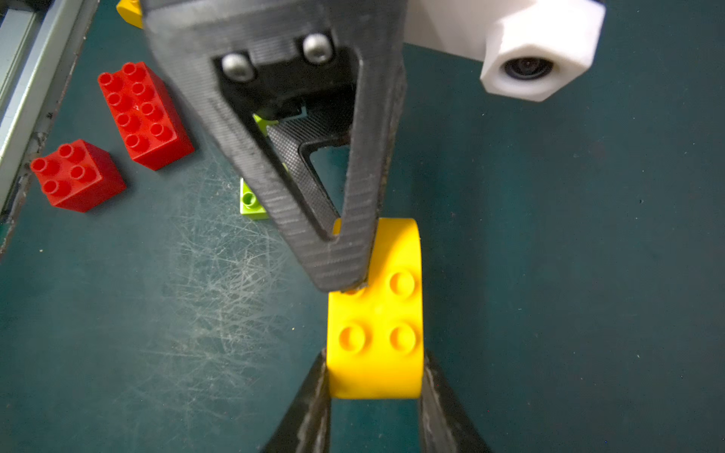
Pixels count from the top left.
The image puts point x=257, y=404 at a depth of 167 mm.
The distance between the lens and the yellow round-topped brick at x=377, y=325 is 87 mm.
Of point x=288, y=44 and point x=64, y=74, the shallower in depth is point x=288, y=44.
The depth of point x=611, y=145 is 222 mm.
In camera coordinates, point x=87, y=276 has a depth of 176 mm.
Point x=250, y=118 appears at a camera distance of 76 mm.
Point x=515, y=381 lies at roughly 180 mm from the camera.
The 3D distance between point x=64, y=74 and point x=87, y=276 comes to 157 mm.
